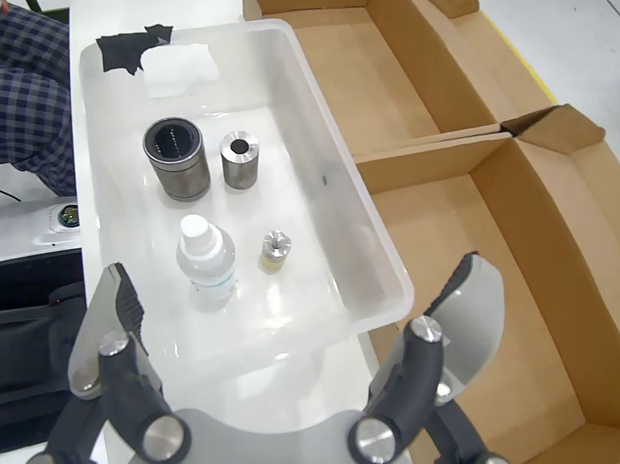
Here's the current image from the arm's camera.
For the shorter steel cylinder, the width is 3.5 centimetres.
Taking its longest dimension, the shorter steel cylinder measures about 6.1 centimetres.
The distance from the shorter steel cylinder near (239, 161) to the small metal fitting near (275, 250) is 9.5 centimetres.
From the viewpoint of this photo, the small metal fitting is 25.2 centimetres away.
